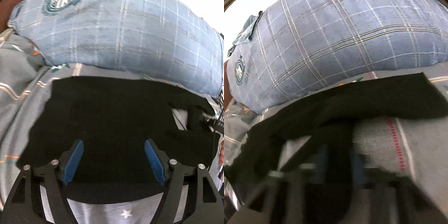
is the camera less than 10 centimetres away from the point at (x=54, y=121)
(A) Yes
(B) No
B
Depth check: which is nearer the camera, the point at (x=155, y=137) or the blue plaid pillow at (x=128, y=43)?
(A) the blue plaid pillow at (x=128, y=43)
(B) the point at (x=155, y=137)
B
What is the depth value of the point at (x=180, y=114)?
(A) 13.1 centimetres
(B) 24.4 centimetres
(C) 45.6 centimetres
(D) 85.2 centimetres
B
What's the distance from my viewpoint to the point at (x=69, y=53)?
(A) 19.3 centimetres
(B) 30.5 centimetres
B
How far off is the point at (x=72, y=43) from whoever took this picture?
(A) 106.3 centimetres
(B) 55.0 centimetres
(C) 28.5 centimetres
C
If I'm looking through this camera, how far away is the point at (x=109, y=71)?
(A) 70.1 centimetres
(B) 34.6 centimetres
B
